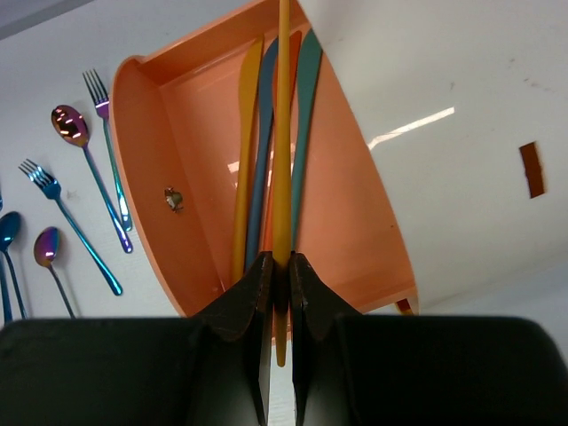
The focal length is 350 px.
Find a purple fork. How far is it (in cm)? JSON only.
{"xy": [93, 82], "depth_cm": 44.5}
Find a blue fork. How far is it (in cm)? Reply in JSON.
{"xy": [46, 182], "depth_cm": 44.7}
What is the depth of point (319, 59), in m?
0.21
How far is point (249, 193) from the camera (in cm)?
21.9
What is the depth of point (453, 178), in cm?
13.2
